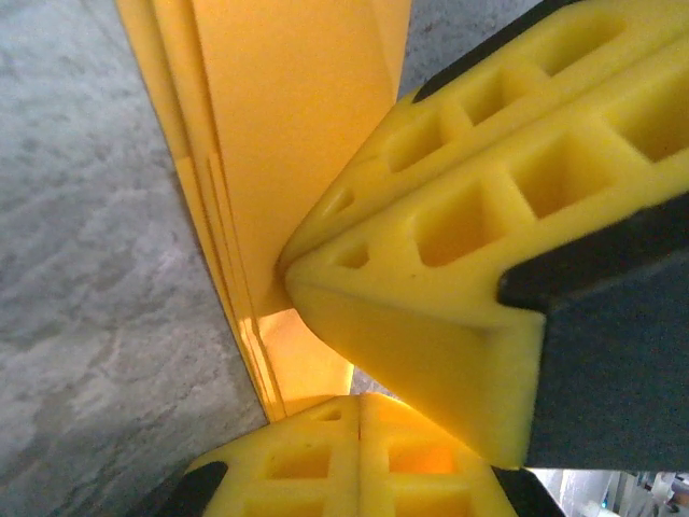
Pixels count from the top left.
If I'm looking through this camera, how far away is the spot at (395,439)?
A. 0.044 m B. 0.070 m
B

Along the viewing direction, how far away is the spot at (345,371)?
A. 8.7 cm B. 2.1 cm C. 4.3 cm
A

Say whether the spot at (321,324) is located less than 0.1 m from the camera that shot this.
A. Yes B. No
A

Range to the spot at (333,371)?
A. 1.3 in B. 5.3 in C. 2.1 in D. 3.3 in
D

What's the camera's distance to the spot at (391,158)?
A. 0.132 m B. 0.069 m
B

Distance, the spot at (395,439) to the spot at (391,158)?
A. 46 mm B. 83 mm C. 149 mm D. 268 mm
A

